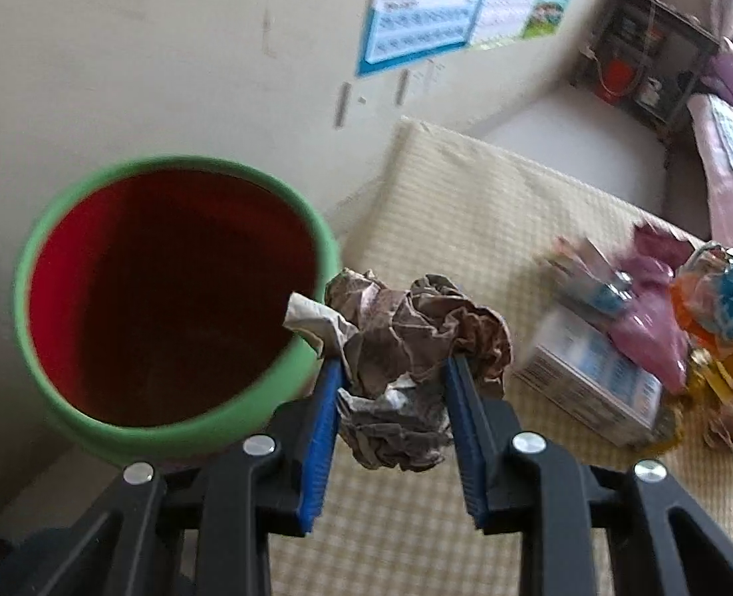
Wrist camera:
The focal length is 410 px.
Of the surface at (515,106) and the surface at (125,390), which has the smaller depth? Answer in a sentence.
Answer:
It looks like the surface at (125,390) is nearer.
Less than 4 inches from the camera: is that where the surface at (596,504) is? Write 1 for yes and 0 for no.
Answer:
1
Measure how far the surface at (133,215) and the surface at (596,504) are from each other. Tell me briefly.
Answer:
Around 15.1 inches, point to point.
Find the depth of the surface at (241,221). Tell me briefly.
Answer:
13.9 inches.
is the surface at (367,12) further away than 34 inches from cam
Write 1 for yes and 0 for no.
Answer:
0
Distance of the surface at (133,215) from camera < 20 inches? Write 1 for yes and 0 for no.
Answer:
1
